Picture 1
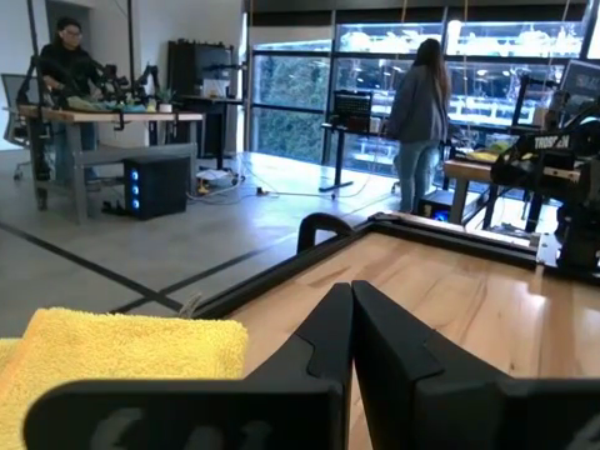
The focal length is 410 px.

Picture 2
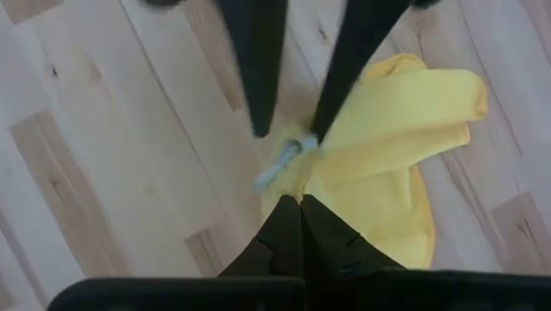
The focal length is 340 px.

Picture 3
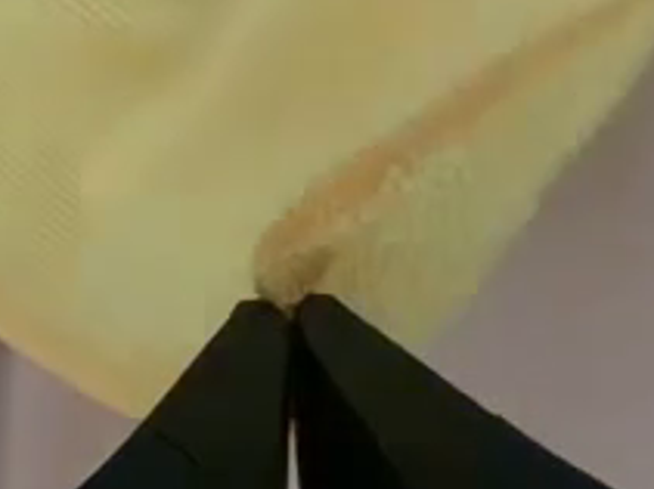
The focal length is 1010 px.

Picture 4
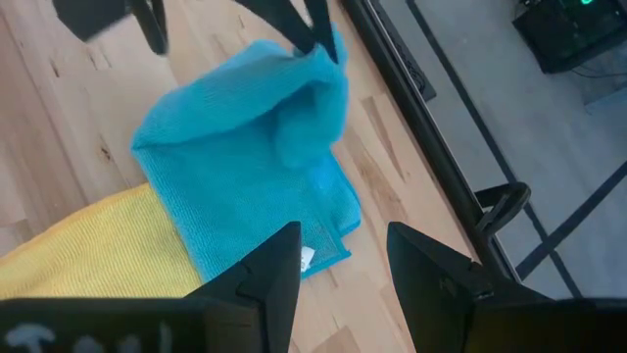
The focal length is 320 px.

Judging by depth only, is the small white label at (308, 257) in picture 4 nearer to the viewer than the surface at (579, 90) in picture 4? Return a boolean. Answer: True
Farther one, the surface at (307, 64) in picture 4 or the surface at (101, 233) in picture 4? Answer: surface at (101, 233) in picture 4
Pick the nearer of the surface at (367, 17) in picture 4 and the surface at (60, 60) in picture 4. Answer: surface at (60, 60) in picture 4
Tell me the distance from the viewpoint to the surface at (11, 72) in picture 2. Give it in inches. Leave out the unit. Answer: 10.6
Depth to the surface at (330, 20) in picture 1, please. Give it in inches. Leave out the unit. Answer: 184.2
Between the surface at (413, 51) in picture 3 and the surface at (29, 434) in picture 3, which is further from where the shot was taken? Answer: surface at (29, 434) in picture 3
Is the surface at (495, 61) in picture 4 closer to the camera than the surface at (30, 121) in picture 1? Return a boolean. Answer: True
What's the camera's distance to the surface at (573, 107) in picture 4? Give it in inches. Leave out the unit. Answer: 87.1
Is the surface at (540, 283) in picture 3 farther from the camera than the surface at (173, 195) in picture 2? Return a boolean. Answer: False
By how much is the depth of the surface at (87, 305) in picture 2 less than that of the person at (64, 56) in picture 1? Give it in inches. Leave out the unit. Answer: 125.5
